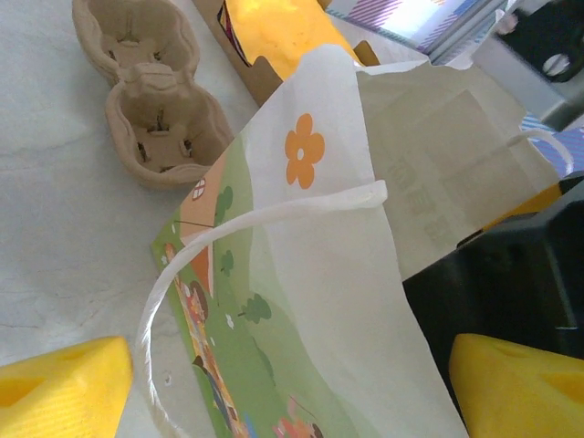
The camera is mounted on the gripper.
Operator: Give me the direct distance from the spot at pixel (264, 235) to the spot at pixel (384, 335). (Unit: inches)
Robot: Approx. 2.3 in
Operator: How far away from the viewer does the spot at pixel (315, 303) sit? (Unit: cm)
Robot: Approx. 11.8 cm
